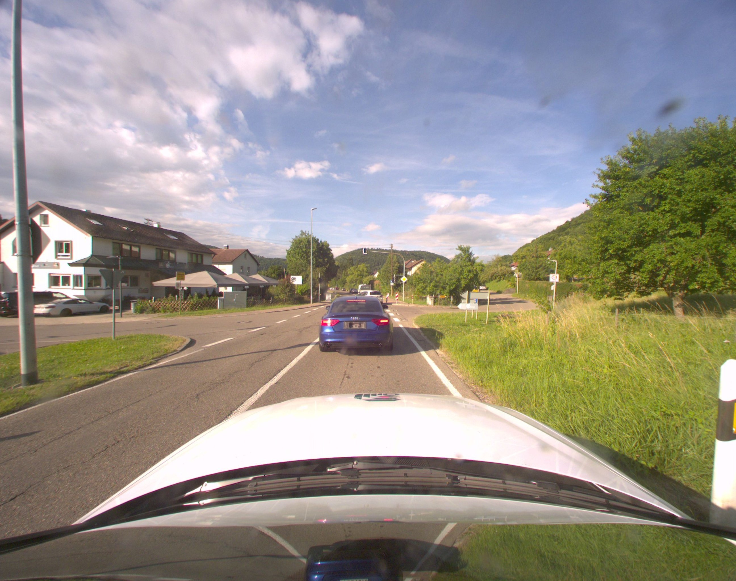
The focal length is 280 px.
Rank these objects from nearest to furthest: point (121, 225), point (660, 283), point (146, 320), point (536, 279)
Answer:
point (660, 283), point (146, 320), point (121, 225), point (536, 279)

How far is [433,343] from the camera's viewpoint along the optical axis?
7867 mm

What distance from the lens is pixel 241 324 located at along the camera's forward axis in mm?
14376

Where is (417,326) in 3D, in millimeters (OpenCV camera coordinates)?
(1718, 1443, 10705)

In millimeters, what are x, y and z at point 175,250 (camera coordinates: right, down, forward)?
(-25265, -4806, 35158)

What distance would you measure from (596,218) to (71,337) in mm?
23351

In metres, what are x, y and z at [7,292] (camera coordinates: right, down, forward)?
(-36.10, 0.32, 27.21)

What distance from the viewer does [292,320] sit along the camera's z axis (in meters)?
15.4

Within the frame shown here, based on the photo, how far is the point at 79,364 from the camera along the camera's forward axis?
722 cm

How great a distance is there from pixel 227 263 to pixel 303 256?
2219 cm

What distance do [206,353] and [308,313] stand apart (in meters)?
12.7

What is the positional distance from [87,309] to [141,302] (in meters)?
4.44

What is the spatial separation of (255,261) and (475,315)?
168ft

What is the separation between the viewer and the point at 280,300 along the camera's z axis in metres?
28.9

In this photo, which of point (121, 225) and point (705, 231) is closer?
point (705, 231)

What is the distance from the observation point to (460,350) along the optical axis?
258 inches

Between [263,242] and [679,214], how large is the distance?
46.1 m

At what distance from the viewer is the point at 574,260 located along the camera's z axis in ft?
42.4

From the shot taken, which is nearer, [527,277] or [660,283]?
[660,283]

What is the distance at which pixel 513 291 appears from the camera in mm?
55567

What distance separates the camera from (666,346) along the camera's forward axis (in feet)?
16.1

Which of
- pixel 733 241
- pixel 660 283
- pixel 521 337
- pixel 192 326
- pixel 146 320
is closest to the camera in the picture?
pixel 521 337

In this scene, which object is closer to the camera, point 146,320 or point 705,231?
point 705,231
